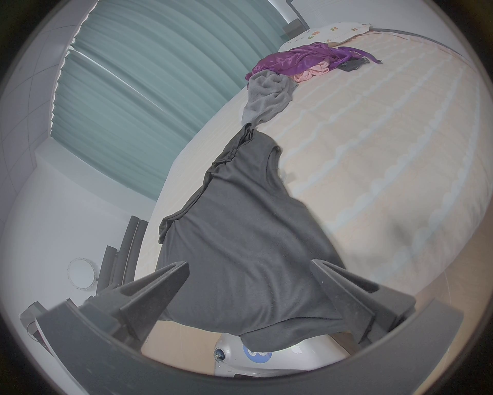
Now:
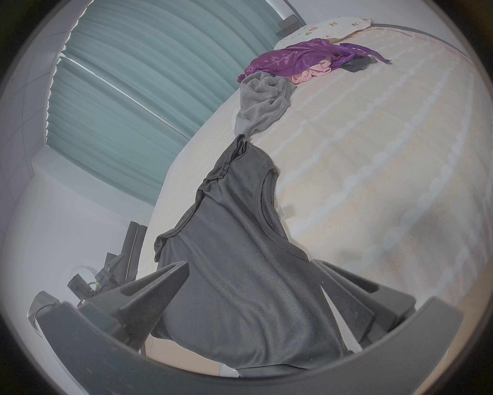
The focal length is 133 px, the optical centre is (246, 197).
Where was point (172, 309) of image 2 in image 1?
hidden
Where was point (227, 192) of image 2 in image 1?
[235, 169]
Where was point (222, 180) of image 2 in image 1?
[230, 162]
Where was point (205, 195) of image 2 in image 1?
[213, 177]
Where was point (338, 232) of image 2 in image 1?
[333, 187]
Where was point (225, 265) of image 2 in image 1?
[232, 230]
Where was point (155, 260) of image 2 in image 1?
[160, 242]
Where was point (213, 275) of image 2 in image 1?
[220, 242]
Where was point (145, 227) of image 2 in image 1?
[145, 222]
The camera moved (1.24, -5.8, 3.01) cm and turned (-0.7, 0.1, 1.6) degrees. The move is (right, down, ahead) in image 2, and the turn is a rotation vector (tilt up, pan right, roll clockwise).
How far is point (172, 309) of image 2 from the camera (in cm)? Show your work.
Match in image 1: hidden, so can't triangulate
Depth ≈ 26.3 cm
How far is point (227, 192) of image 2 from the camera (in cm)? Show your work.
Match in image 1: (235, 169)
Lens distortion: small
With the camera's turn undone = (235, 169) rotated by (0.7, -0.1, -1.6) degrees = (234, 168)
Parallax in y = 168 − 192 = -24 px
Pixels from centre = 168 − 197 = -29 px
Depth = (focal length × move down − pixels from centre × move ahead) ÷ parallax = (133 × (-5.8) − (-29) × 3.01) ÷ (-24) = (-771.4 − (-87.29)) ÷ (-24) = -684.11 ÷ (-24) = 28.5 cm
